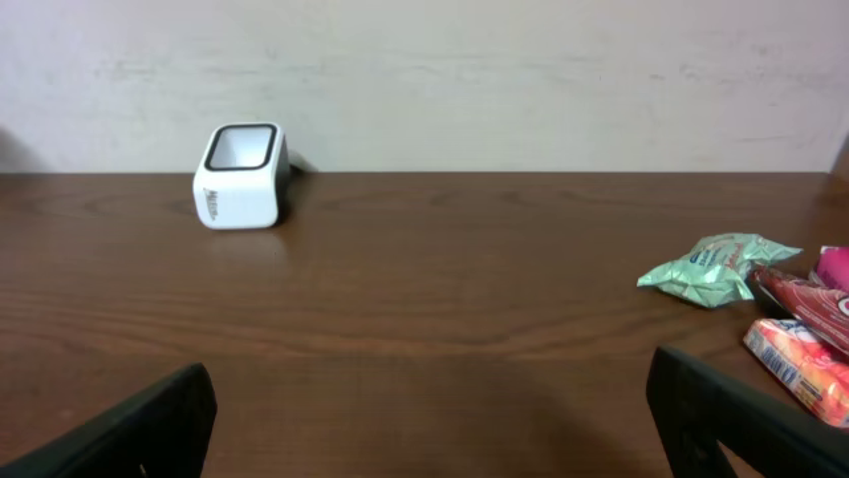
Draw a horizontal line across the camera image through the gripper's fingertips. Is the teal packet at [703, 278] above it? Yep
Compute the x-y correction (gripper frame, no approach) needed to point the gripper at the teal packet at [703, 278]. 228 millimeters right, 103 millimeters down
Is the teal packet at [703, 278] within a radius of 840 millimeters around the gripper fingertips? Yep
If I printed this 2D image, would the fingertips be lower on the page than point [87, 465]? Nope
